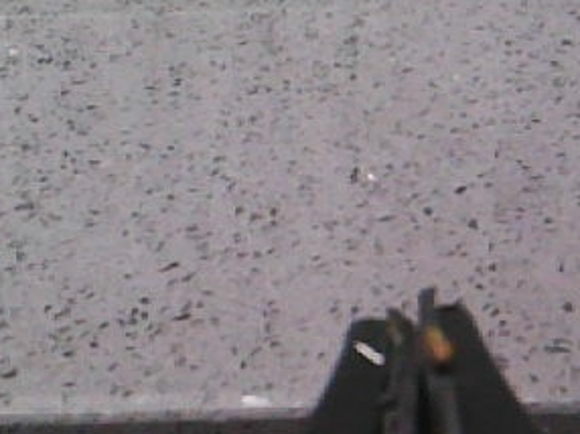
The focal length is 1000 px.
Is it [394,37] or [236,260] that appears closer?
[236,260]

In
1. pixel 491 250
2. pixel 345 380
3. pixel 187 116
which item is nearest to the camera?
pixel 345 380

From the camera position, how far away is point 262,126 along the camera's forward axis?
238mm

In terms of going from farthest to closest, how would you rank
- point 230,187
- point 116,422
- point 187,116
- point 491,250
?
point 187,116 > point 230,187 > point 491,250 > point 116,422

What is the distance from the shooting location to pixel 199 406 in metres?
0.178

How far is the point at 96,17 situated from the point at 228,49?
4.4cm

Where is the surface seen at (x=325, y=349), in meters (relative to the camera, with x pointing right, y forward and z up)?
(0.007, 0.185, -0.024)

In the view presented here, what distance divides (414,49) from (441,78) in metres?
0.015

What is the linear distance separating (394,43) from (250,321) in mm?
101

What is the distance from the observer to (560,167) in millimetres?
216

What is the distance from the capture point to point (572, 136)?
0.736 feet

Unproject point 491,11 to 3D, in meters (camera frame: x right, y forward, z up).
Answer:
(0.056, 0.269, 0.057)

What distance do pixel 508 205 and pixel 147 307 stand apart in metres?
0.076

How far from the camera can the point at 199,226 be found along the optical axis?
0.213m

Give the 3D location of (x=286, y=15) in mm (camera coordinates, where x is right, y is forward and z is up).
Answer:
(-1, 277, 56)

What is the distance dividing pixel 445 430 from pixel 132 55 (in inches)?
7.80

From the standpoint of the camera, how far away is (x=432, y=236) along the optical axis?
0.204 meters

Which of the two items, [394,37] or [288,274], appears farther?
[394,37]

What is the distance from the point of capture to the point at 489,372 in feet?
0.319

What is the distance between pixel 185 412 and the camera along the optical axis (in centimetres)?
17.8

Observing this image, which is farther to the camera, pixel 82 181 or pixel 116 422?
pixel 82 181

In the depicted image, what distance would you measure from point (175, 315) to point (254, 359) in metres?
0.020

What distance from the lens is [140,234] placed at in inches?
8.41
